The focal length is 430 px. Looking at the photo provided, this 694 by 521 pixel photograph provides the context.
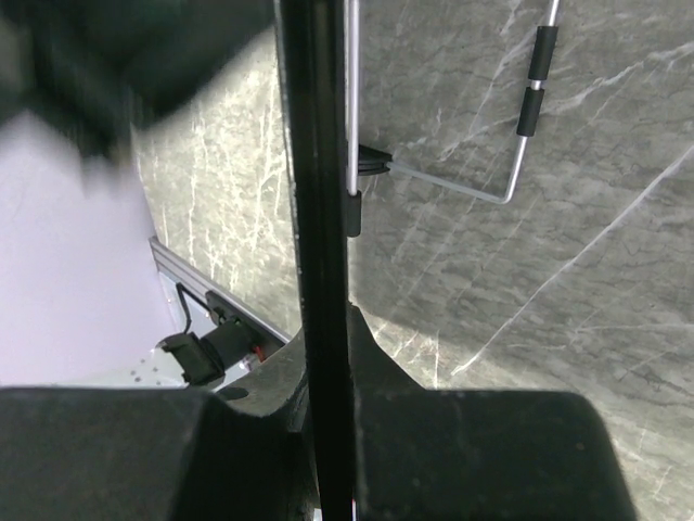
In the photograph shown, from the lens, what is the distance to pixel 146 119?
0.549 ft

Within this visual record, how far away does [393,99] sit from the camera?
310 mm

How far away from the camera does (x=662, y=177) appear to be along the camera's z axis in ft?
0.72

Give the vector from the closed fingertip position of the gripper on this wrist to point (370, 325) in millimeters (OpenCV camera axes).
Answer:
(21, 51, 299)

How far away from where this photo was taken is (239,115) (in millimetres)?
447

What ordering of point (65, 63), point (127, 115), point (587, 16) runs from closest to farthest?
1. point (65, 63)
2. point (127, 115)
3. point (587, 16)

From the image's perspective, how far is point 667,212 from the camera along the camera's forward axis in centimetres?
22.5

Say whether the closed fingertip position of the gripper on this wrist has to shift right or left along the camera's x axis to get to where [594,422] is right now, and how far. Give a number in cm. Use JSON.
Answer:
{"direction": "right", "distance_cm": 2.4}

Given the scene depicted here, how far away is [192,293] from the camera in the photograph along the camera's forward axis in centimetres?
76.2

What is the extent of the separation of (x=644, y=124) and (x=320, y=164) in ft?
0.74

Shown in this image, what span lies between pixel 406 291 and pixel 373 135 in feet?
0.46

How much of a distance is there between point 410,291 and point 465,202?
109 millimetres

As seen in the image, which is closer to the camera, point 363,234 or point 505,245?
point 505,245

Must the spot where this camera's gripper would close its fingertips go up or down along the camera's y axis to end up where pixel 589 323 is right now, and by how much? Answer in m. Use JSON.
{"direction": "down", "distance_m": 0.025}

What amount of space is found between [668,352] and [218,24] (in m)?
0.30

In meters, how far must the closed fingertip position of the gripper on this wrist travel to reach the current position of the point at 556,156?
0.18

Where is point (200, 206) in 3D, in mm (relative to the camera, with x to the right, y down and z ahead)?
(-221, -73, 602)

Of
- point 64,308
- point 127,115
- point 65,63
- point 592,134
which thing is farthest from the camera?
point 64,308

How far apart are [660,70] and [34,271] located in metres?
0.82

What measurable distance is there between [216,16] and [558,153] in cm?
19.7

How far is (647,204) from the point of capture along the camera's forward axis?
23.0cm

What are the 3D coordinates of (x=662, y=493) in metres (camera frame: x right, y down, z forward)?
(0.218, 0.167, 0.300)

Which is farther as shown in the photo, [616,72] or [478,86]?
[478,86]

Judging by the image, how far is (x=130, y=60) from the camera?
0.15m

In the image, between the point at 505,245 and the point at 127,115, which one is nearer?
the point at 127,115

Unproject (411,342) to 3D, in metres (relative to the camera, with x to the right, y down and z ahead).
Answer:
(0.054, 0.082, 0.415)

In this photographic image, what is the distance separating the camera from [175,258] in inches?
29.80
